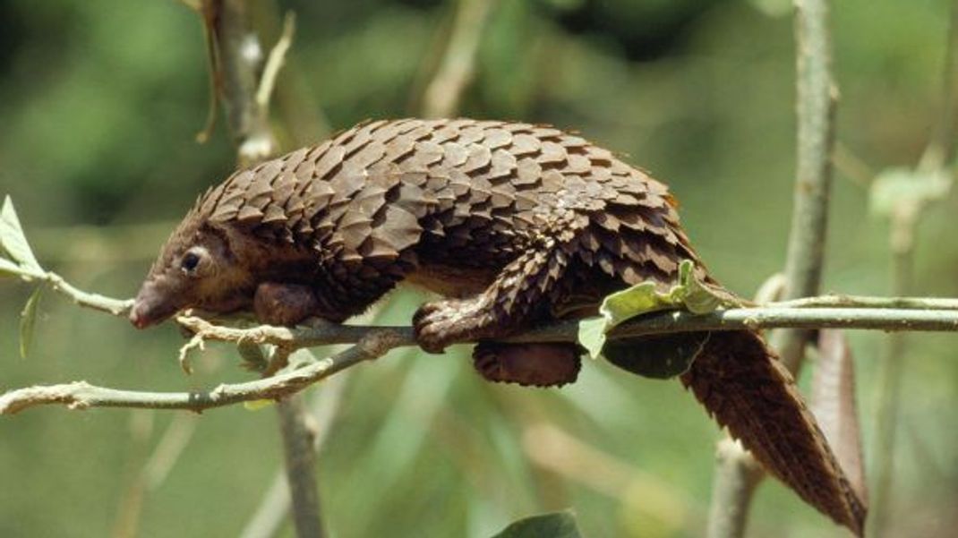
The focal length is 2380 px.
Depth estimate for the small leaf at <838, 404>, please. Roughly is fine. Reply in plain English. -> Roughly 5ft.
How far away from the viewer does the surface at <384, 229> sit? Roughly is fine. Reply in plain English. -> Depth: 4ft.
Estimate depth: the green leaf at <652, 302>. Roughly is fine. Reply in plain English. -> It's about 4ft away.
